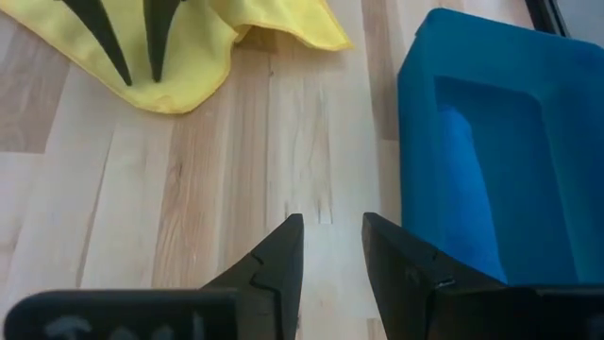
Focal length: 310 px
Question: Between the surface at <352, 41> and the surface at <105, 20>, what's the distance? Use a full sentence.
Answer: The 3D distance between the surface at <352, 41> and the surface at <105, 20> comes to 21.7 cm.

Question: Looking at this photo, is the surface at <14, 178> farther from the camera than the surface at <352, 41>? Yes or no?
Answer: no

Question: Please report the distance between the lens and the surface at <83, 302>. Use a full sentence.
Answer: The estimated depth of the surface at <83, 302> from the camera is 3.5 cm.

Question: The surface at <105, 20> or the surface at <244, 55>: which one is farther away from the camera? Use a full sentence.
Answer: Given the surface at <105, 20> and the surface at <244, 55>, the farther one from the lens is the surface at <244, 55>.

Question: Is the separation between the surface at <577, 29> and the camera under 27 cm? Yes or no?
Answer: no

